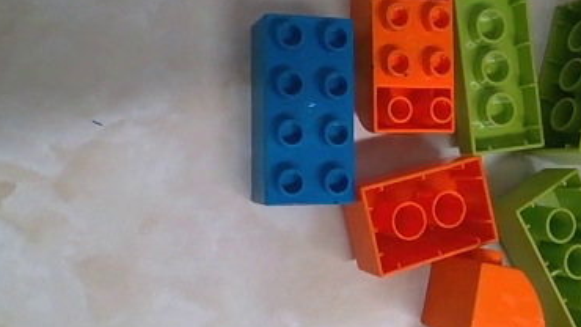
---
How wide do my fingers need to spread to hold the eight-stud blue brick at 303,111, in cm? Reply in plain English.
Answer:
The estimated width of the eight-stud blue brick at 303,111 is 3.5cm.
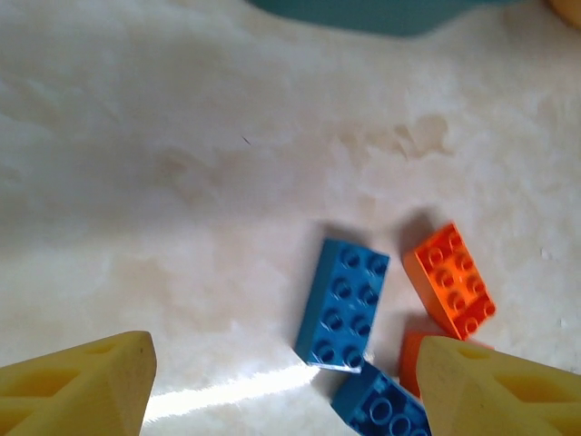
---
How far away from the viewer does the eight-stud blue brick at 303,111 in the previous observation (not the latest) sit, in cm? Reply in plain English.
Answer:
The z-distance from the camera to the eight-stud blue brick at 303,111 in the previous observation (not the latest) is 20.6cm.
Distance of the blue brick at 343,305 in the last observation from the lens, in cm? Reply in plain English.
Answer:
The range from the camera to the blue brick at 343,305 in the last observation is 18.0cm.
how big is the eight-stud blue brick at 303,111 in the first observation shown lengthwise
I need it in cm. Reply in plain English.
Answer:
The overall length of the eight-stud blue brick at 303,111 in the first observation shown works out to 6.2cm.
